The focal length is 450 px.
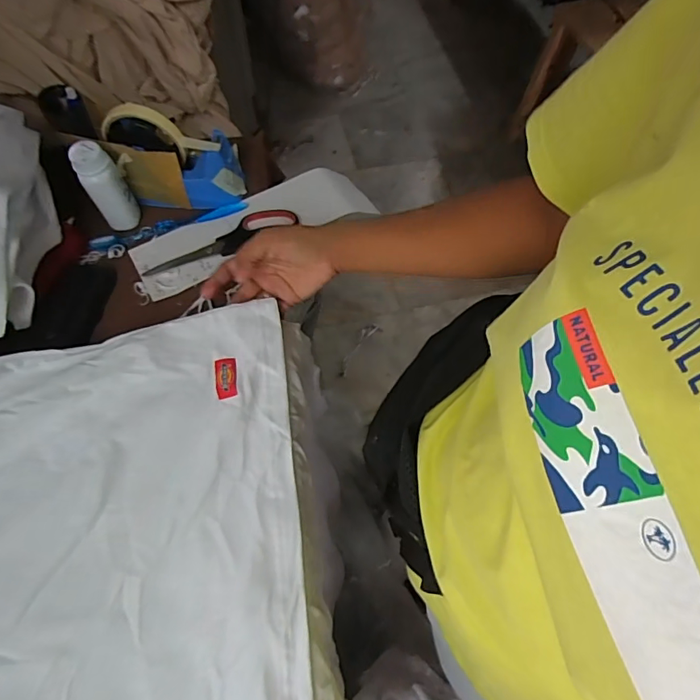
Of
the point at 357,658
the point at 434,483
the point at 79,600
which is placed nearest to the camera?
the point at 434,483

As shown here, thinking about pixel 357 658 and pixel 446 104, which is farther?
pixel 446 104

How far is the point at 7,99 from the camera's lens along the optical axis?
48.0 centimetres

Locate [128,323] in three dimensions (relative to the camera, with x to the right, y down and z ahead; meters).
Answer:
(-0.242, -0.029, 0.494)

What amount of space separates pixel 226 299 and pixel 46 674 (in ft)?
1.157

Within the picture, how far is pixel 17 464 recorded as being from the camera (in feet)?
1.288

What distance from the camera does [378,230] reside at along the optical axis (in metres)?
0.441

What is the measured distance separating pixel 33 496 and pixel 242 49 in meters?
1.451

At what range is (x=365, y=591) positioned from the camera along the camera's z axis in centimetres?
80.8

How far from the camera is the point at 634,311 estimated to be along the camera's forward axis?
0.181 meters

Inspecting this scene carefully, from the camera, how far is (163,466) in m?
0.415

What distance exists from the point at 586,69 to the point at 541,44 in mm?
1850

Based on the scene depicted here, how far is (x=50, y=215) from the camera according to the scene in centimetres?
49.4

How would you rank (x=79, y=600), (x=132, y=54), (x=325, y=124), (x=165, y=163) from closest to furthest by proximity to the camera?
(x=79, y=600)
(x=165, y=163)
(x=132, y=54)
(x=325, y=124)

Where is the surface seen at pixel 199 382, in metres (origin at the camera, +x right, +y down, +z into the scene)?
(-0.150, 0.032, 0.451)

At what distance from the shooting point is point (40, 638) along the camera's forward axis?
34.6cm

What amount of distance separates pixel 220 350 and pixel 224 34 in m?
1.285

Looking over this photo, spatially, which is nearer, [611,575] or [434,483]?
[611,575]

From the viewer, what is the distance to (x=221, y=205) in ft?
1.828

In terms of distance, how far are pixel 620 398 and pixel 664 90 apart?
142mm

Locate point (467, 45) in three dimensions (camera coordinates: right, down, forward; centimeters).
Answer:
(47.3, -122.0, 181.8)

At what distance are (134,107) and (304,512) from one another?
45.5 cm

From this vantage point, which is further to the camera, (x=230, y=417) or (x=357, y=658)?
(x=357, y=658)
